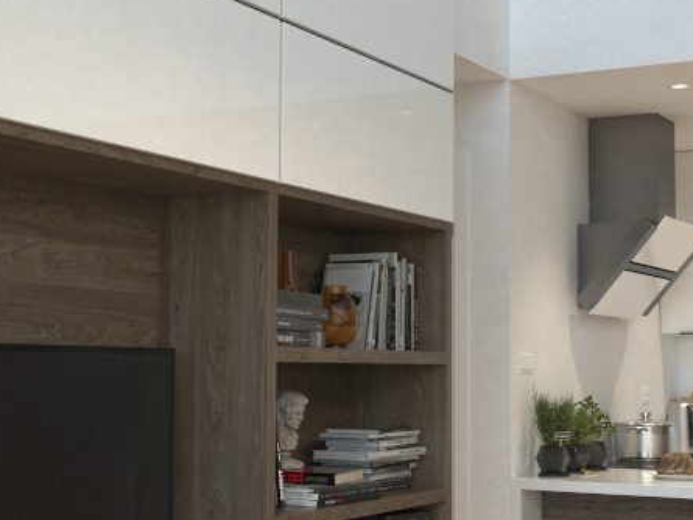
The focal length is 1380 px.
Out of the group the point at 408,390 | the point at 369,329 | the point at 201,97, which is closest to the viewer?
the point at 201,97

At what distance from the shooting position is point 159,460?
10.1ft

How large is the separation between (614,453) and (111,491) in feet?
13.0

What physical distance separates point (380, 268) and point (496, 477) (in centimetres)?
174

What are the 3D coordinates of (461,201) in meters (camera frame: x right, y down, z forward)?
(0.46, -0.23, 5.50)

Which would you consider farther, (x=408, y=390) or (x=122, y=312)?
(x=408, y=390)

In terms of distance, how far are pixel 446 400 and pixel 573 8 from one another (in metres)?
1.99

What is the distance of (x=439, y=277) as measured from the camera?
13.4 feet

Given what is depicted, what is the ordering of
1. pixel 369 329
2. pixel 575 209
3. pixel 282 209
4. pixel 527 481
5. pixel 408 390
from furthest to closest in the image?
pixel 575 209, pixel 527 481, pixel 408 390, pixel 369 329, pixel 282 209

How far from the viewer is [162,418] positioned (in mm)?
3100

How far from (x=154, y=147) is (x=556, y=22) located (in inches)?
116

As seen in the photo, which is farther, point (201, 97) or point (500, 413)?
point (500, 413)

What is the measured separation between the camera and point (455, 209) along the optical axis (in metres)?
5.51

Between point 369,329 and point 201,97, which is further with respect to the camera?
point 369,329

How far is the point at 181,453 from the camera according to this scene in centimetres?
326

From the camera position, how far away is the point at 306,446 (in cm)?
394

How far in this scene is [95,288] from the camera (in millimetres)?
3118

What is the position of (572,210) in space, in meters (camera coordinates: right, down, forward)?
(0.98, -0.21, 6.07)

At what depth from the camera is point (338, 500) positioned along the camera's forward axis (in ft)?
11.5

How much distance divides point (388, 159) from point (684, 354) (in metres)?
4.18

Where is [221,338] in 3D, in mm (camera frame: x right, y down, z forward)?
(-293, 185, 3234)

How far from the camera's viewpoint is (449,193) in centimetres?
406

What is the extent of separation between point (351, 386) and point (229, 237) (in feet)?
3.54
